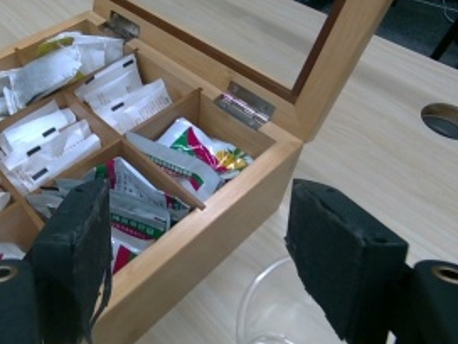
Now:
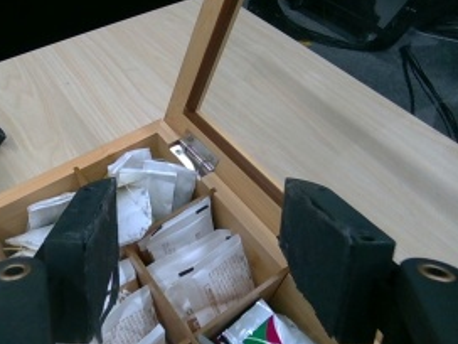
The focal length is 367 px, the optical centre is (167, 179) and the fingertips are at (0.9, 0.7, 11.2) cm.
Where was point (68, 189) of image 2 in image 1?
[12, 66]
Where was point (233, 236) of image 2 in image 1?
[156, 81]
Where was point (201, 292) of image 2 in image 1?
[132, 123]
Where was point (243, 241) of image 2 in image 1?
[165, 84]
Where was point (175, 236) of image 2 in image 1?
[108, 88]
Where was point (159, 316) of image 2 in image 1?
[94, 132]
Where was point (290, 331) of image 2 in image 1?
[207, 136]
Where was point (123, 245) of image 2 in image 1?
[59, 86]
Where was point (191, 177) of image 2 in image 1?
[119, 46]
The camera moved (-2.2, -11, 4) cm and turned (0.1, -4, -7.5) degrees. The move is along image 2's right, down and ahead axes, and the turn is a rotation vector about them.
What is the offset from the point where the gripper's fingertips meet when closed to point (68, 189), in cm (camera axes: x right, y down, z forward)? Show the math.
In image 1: (12, 66)
Lens distortion: small
With the camera's turn undone = (12, 66) rotated by (-0.1, 4, 7.5) degrees = (57, 52)
Parallax in y = 52 - 189 = -137 px
Pixels from centre = 52 - 179 = -127 px
Depth = (focal length · move down - pixels from centre · move ahead) / parallax = (367 · (-11) - (-127) · 4) / (-137) = (-4037 - (-508)) / (-137) = -3529 / (-137) = 25.8 cm
Right of the camera = (x - centre x) · depth / focal length = (68 - 167) · 25.8 / 367 = -7.0 cm
Down from the camera = (y - centre y) · depth / focal length = (189 - 179) · 25.8 / 367 = 0.7 cm
From the fingertips = (right, down, depth) - fingertips = (-7.0, 0.7, 25.8) - (0.9, 0.7, 11.2) = (-7.9, 0.0, 14.6) cm
Would the fingertips close on that exact spot? no
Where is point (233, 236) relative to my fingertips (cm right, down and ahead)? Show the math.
In image 1: (156, 81)
Lens distortion: small
With the camera's turn undone = (156, 81) rotated by (-0.1, 4, 7.5) degrees = (194, 83)
Parallax in y = 83 - 236 = -153 px
Pixels from centre = 83 - 179 = -96 px
Depth = (focal length · move down - pixels from centre · move ahead) / parallax = (367 · (-11) - (-96) · 4) / (-153) = (-4037 - (-384)) / (-153) = -3653 / (-153) = 23.9 cm
Right of the camera = (x - centre x) · depth / focal length = (233 - 167) · 23.9 / 367 = 4.3 cm
Down from the camera = (y - centre y) · depth / focal length = (236 - 179) · 23.9 / 367 = 3.7 cm
From the fingertips = (right, down, depth) - fingertips = (4.3, 3.7, 23.9) - (0.9, 0.7, 11.2) = (3.4, 3.0, 12.7) cm
Would the fingertips close on that exact spot? no
